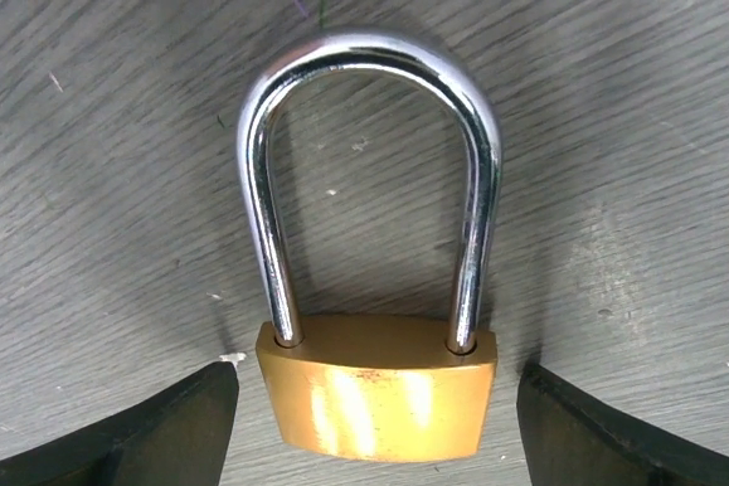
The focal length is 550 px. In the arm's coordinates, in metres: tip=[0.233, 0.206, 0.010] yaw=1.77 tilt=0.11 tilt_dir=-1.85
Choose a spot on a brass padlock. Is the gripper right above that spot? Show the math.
Brass padlock: at (377, 383)
Where the gripper would land: (372, 374)
Offset right in the picture ~ 0.003 m
Offset up in the picture ~ 0.017 m
Picture right, in the arm's axes = (cos(yaw), sin(yaw)) = (cos(1.77), sin(1.77)) = (-0.198, 0.980)
Picture up, in the arm's axes = (-sin(yaw), cos(yaw)) = (-0.980, -0.198)
Move = offset right * picture right + offset up * picture up = 0.003 * (-0.198, 0.980) + 0.017 * (-0.980, -0.198) = (-0.017, 0.000) m
New position = tip + move = (0.233, 0.206) + (-0.017, 0.000) = (0.216, 0.206) m
Distance to move = sqrt((-0.017)**2 + 0.000**2) = 0.017 m
Lined up (within 0.02 m)? 0.017 < 0.02, so yes
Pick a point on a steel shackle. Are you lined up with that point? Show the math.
Steel shackle: at (377, 50)
Where the gripper would land: (372, 374)
Offset right in the picture ~ 0.003 m
Offset up in the picture ~ 0.088 m
Picture right, in the arm's axes = (cos(yaw), sin(yaw)) = (cos(1.77), sin(1.77)) = (-0.198, 0.980)
Picture up, in the arm's axes = (-sin(yaw), cos(yaw)) = (-0.980, -0.198)
Move = offset right * picture right + offset up * picture up = 0.003 * (-0.198, 0.980) + 0.088 * (-0.980, -0.198) = (-0.087, -0.014) m
New position = tip + move = (0.233, 0.206) + (-0.087, -0.014) = (0.146, 0.192) m
Distance to move = sqrt((-0.087)**2 + (-0.014)**2) = 0.088 m
Lined up (within 0.02 m)? 0.088 >= 0.02, so no
